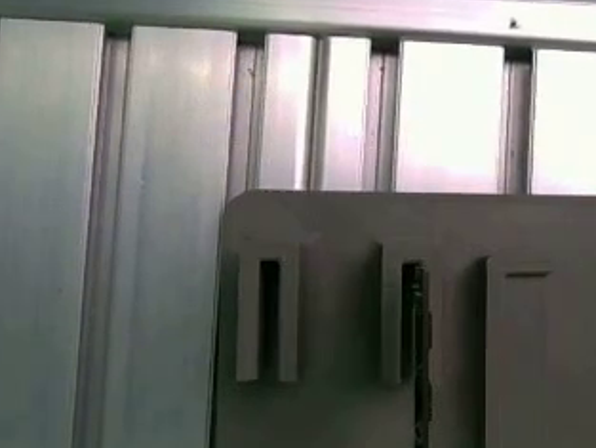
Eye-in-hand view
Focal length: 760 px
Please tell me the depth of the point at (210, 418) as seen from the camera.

It's roughly 21.8cm from the lens.

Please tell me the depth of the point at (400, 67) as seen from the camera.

It's roughly 21.6cm from the lens.

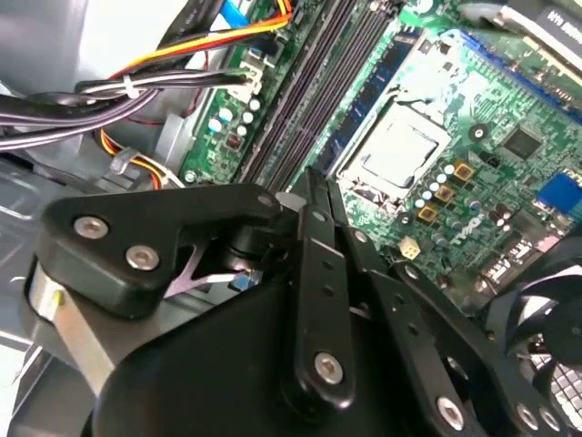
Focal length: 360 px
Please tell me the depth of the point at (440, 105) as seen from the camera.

It's roughly 21.8cm from the lens.

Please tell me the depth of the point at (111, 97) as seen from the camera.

It's roughly 16.4cm from the lens.

